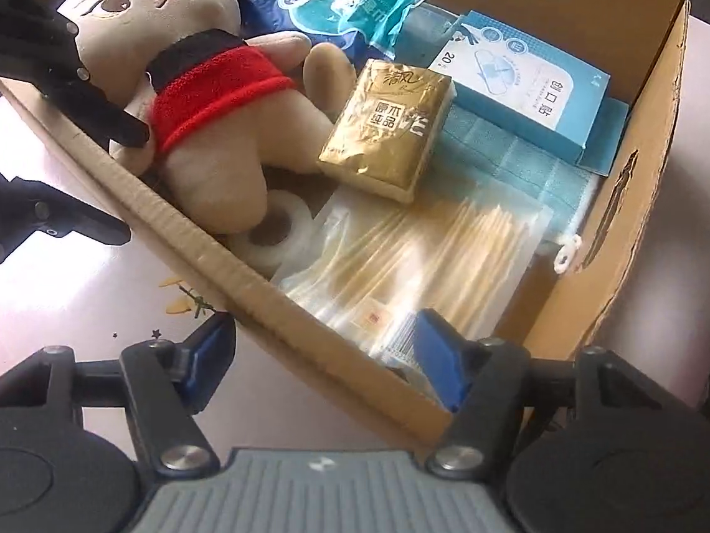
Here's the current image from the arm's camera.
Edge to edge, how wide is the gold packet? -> 5.3 cm.
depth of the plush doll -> 24.8 cm.
